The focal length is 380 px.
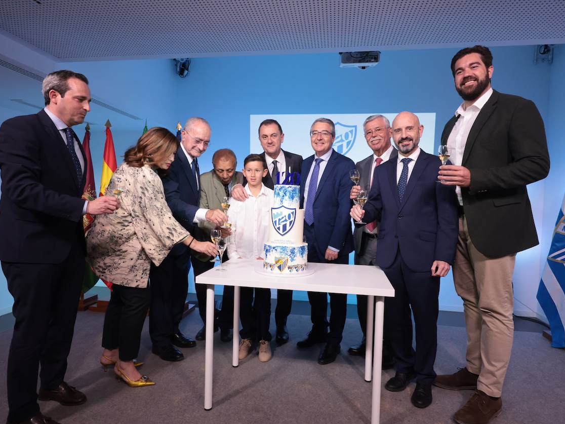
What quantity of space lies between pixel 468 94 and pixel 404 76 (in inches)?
121

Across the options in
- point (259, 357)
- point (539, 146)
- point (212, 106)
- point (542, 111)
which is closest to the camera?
point (539, 146)

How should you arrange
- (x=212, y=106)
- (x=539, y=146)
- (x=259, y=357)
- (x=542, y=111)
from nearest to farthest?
(x=539, y=146) < (x=259, y=357) < (x=542, y=111) < (x=212, y=106)

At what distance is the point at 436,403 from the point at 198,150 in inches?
98.4

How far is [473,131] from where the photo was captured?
86.2 inches

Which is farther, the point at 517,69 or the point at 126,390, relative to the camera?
the point at 517,69

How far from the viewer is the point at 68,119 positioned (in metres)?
2.13

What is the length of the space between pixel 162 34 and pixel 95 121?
7.73ft

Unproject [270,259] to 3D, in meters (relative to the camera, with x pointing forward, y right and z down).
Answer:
(2.17, -0.07, 0.27)

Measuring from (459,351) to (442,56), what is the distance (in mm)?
3663

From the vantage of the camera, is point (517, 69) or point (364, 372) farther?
point (517, 69)

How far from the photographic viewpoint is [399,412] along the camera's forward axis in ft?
7.48

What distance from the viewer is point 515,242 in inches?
82.7

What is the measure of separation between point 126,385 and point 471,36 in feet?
11.9

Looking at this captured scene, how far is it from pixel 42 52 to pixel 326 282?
322 centimetres

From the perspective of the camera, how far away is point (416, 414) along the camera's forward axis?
2.26 metres

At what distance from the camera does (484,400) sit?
219cm

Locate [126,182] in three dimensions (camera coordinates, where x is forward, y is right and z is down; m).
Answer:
(2.36, -0.96, -0.18)

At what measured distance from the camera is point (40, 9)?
8.76ft

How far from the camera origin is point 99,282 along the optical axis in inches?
240

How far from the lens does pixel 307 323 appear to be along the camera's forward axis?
4.11 meters

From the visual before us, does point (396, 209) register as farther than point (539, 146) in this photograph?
Yes

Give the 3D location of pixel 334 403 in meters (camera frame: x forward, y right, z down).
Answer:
(2.38, 0.33, 1.21)
